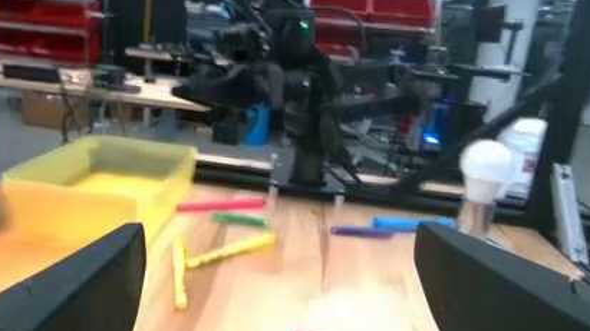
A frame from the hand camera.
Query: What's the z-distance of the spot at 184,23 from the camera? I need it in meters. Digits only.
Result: 4.92
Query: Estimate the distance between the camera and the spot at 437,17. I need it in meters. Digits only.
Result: 4.53
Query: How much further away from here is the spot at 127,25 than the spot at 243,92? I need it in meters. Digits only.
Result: 4.26
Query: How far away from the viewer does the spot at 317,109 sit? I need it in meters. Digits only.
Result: 0.73
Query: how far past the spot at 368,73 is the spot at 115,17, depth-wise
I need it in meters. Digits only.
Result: 4.03
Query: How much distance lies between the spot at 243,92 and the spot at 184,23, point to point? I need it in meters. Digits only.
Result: 4.70
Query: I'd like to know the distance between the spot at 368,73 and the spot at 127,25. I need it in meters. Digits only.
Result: 4.70
